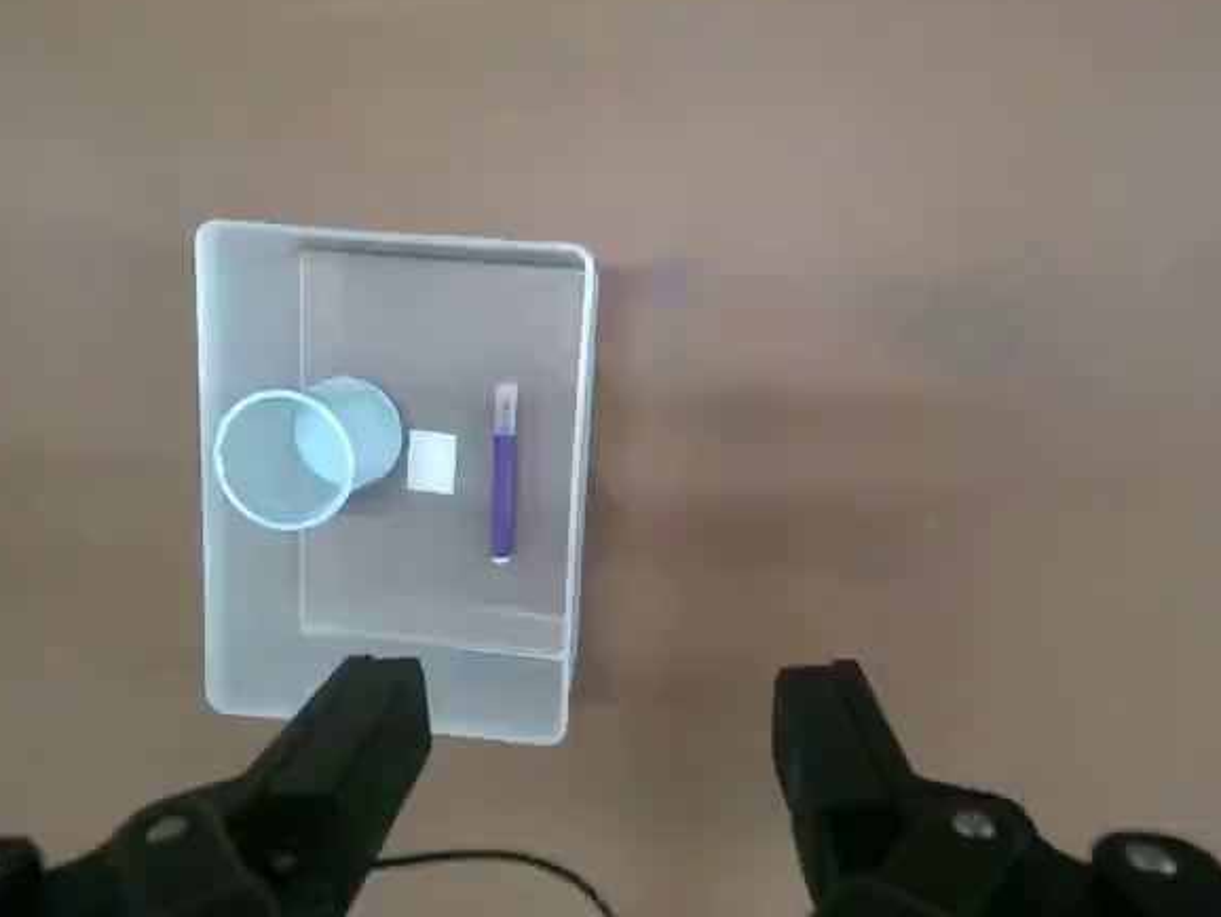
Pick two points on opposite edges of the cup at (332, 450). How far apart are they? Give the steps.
Actual span ≈ 12.1 cm
Endpoints: (217, 473), (402, 437)
Span in the image = √((402 − 217)² + (473 − 437)²) = 188 px
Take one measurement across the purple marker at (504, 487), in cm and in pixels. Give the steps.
Actual span ≈ 13.3 cm
Endpoints: (503, 563), (506, 383)
Span in the image = √((506 − 503)² + (563 − 383)²) = 180 px
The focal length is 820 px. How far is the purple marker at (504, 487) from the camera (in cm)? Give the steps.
Depth = focal length × actual span / span in the image = 820 × 13.3 / 180 = 60.6 cm
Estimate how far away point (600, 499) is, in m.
0.605
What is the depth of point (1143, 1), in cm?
53.4
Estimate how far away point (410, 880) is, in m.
0.664
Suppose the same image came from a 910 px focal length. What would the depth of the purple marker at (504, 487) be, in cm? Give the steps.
Depth = focal length × actual span / span in the image = 910 × 13.3 / 180 = 67.2 cm
